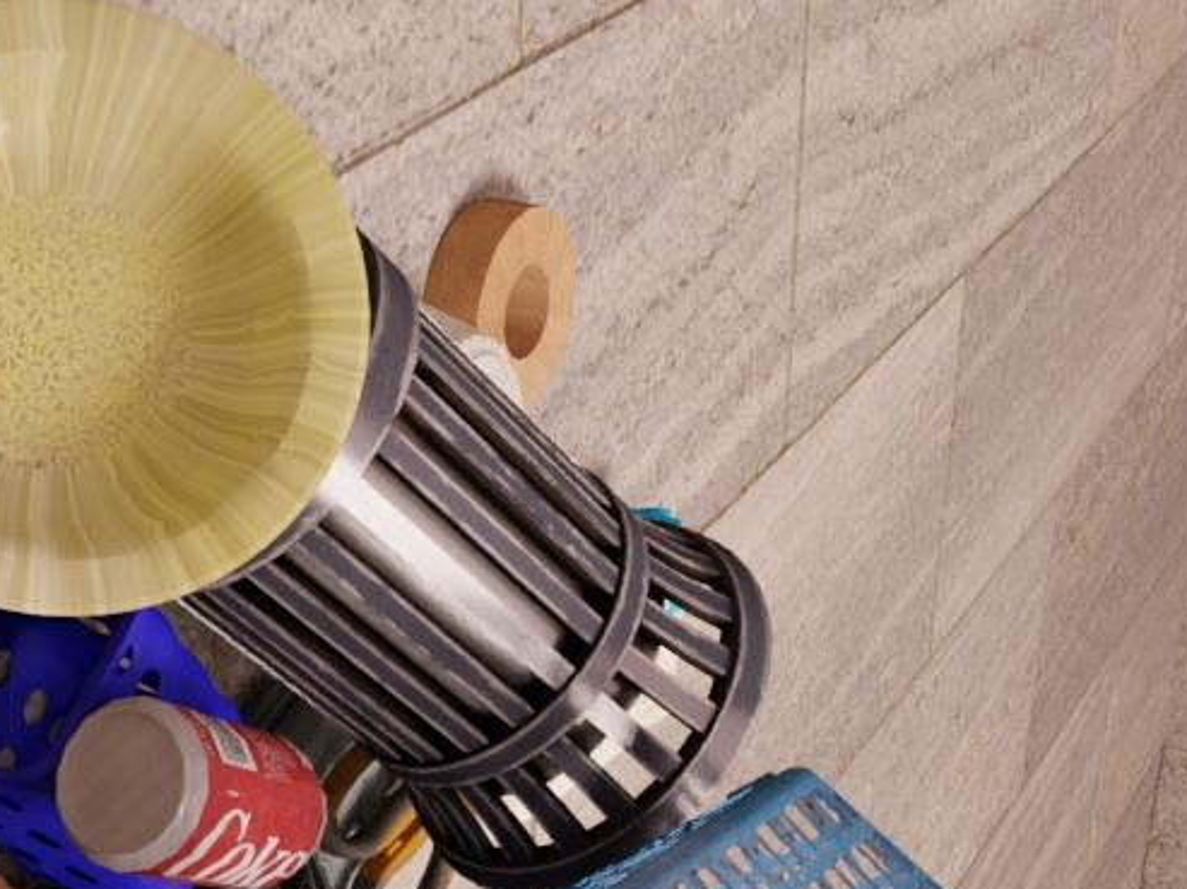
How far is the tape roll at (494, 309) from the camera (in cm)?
99.6
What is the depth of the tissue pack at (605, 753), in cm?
109.7
